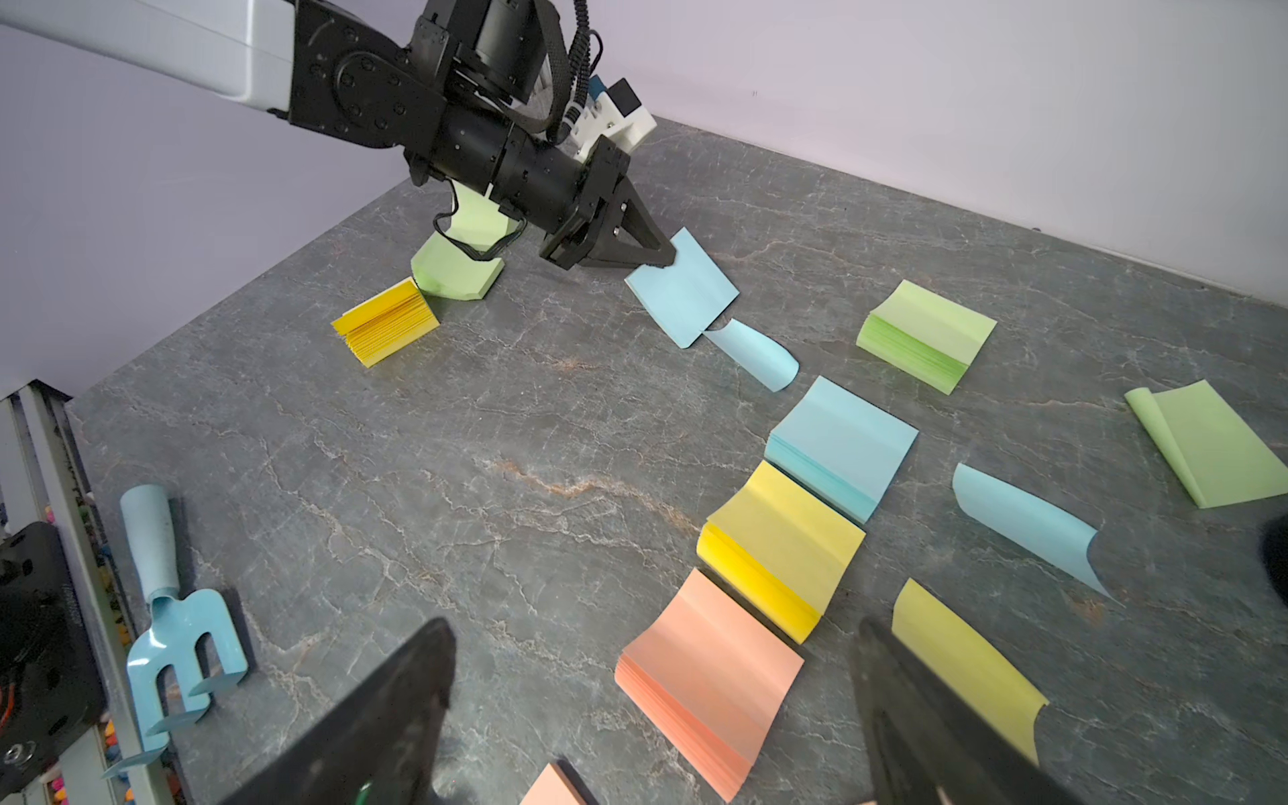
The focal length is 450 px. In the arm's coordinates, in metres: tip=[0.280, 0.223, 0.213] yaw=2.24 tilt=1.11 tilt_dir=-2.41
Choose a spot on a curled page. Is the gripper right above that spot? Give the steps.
Curled page: pixel (756, 353)
Spot straight below the gripper: (690, 709)
Gap right in the picture ≈ 0.065 m
Gap up in the picture ≈ 0.234 m
Picture right, in the arm's axes = (cos(yaw), sin(yaw)) = (cos(2.24), sin(2.24)) = (-0.620, 0.784)
Picture up, in the arm's axes = (-sin(yaw), cos(yaw)) = (-0.784, -0.620)
Move = gap right × picture right + gap up × picture up = 0.065 × (-0.620, 0.784) + 0.234 × (-0.784, -0.620) = (-0.224, -0.094) m
New position = tip + move = (0.280, 0.223) + (-0.224, -0.094) = (0.056, 0.129) m
Distance to move = √((-0.224)² + (-0.094)²) = 0.243 m
Lined up (within 0.02 m)? 0.243 ≥ 0.02, so no
